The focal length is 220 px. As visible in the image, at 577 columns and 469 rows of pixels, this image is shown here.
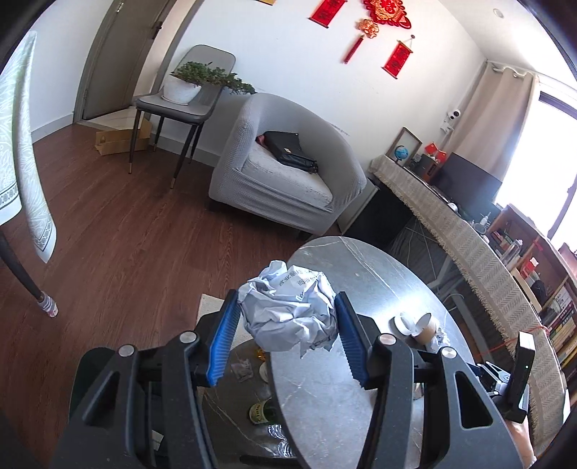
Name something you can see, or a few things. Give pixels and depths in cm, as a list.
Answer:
- green bottle (260,412): 34.8 cm
- round grey marble bench (390,296): 33.0 cm
- crumpled paper ball (289,314): 9.9 cm
- brown paper cup (427,327): 24.9 cm
- wooden floor (119,245): 68.7 cm
- white lid (402,322): 29.0 cm

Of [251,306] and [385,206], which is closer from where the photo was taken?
[251,306]

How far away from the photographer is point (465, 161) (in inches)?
48.67

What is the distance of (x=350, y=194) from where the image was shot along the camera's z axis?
42.64 inches

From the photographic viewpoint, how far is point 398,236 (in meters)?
1.747

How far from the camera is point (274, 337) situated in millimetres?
97

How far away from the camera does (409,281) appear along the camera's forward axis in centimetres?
42.1

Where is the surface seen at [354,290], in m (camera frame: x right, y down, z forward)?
(0.094, 0.071, 0.293)

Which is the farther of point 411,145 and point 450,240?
point 411,145

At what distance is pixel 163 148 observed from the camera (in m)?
1.379

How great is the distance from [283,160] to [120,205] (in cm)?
86.0

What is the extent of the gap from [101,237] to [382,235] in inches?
73.59

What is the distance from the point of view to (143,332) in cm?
52.9

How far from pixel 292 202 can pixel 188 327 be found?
0.736m

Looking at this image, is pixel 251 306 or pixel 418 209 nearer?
pixel 251 306

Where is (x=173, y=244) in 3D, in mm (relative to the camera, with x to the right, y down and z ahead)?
(-476, 23, 849)

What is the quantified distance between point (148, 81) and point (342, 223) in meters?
2.805

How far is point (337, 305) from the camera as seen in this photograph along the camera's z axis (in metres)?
0.108
